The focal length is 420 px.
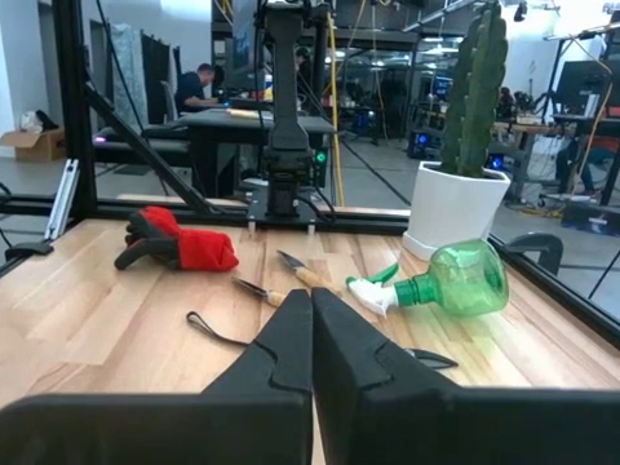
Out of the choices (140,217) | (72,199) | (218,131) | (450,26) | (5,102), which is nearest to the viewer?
(140,217)

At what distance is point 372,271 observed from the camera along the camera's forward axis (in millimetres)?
615

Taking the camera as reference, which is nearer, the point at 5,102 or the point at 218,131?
the point at 218,131

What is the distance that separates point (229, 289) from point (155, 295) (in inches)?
3.52

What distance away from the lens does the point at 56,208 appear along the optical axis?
0.65 metres

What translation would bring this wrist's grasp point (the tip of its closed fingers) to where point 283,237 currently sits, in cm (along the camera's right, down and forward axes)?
(-4.7, -1.1, 61.7)

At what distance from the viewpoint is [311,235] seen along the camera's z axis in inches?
29.41

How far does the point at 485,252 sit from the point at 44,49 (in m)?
6.55

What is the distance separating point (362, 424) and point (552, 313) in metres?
0.57

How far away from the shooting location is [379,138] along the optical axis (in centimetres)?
651.3

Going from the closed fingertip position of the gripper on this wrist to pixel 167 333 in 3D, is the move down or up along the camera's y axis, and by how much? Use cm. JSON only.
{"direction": "down", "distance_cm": 8.5}

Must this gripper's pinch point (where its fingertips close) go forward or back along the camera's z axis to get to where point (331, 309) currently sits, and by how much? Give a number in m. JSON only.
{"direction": "back", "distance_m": 0.019}

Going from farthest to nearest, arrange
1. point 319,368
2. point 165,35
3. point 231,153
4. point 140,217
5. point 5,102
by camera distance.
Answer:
point 165,35, point 5,102, point 231,153, point 140,217, point 319,368

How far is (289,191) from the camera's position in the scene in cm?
75.2

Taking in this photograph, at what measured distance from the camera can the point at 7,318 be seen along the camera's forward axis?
0.41m

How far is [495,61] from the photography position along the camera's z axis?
0.60 meters

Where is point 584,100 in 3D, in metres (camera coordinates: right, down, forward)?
(2.777, -1.347, 4.520)

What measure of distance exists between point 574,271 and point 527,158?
2.40m

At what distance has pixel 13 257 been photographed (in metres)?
0.55

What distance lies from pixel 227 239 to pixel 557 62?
18.962ft

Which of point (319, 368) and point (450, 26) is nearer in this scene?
point (319, 368)

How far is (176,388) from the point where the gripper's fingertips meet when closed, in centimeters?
28.1

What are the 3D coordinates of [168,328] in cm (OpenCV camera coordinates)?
(-14.8, 10.0, 42.3)

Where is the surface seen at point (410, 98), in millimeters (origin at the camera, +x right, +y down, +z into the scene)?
(1416, -1915, 6155)

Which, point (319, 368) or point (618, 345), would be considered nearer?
point (319, 368)

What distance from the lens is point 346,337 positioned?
0.08 metres

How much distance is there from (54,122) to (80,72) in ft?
19.51
